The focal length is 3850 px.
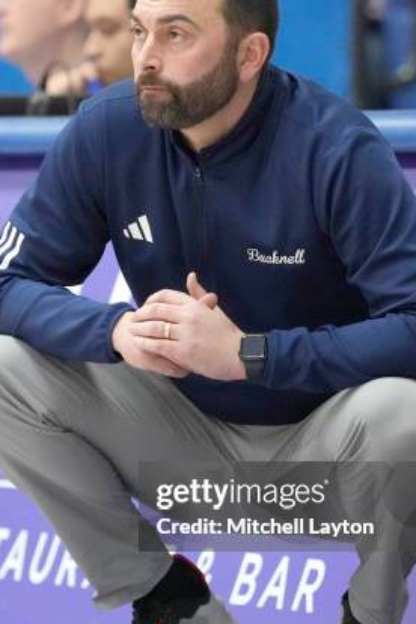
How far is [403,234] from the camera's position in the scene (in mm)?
7142

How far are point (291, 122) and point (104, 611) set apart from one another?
1.64 metres

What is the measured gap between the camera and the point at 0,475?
9137 mm

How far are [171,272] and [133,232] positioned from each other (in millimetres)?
112

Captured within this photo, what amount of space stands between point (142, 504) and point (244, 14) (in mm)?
1149

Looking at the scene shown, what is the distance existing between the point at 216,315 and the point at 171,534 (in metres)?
1.25

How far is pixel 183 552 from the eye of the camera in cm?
862

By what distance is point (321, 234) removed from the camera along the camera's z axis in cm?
742

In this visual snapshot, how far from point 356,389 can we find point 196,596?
2.65ft

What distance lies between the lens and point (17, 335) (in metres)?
7.60

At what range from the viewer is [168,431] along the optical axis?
7.70 m

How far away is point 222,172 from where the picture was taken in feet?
24.8

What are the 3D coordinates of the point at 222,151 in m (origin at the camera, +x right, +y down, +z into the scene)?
(0.03, -0.31, 7.54)

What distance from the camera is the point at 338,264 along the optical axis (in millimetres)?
7490

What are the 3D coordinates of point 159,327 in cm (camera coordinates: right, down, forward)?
(-9, 3, 712)

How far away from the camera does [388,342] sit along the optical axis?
7.03 m

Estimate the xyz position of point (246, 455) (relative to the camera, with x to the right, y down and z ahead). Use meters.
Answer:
(0.08, 0.29, 7.72)

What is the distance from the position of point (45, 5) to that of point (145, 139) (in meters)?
6.62
